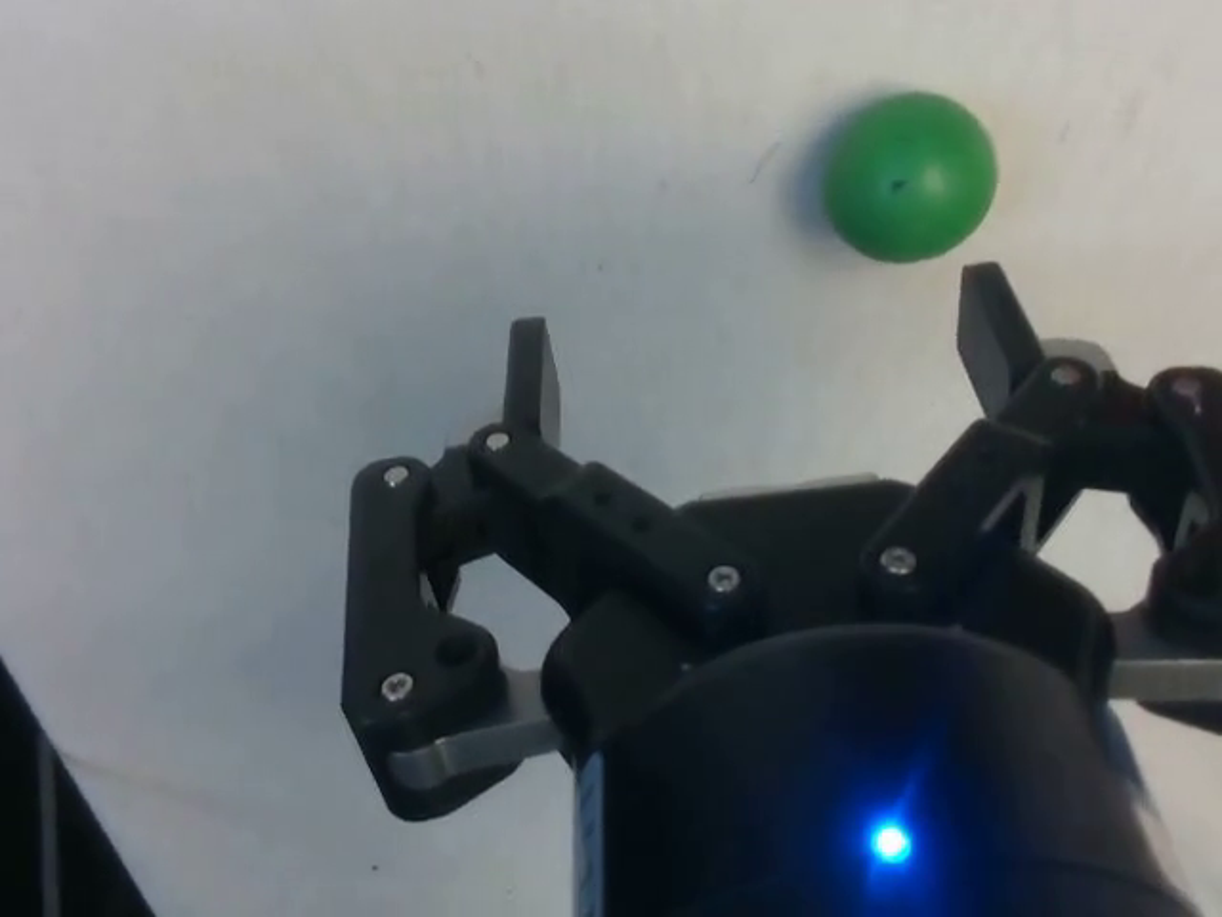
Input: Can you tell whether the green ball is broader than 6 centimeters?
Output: no
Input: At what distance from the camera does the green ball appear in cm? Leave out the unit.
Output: 29.2
